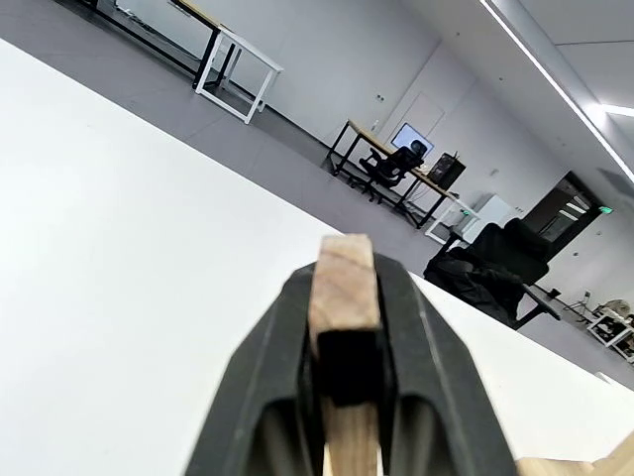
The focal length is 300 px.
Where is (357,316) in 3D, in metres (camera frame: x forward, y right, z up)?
(0.061, 0.006, -0.013)

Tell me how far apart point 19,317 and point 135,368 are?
2.65 inches

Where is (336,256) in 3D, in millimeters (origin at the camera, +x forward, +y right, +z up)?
(77, 2, -1)

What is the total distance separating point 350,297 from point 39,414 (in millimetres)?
175

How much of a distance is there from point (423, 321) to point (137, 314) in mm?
216

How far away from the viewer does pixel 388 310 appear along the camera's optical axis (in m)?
0.06

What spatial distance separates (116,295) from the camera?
21.3 centimetres

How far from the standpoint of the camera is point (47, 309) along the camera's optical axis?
17.9 cm

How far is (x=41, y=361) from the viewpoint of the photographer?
15.7cm

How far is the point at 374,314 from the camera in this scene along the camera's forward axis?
0.06 meters

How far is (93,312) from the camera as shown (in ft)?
0.64

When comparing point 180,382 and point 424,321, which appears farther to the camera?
point 180,382

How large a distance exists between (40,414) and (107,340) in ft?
0.16

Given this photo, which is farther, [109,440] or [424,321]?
[109,440]

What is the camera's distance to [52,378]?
0.15m

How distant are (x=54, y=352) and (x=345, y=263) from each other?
7.36 inches

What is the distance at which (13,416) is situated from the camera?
0.14m

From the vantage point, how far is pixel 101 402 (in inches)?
6.28

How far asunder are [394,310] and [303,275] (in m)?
0.03

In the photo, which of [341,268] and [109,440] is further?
[109,440]

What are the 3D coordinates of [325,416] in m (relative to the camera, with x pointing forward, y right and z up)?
(0.069, -0.001, -0.037)
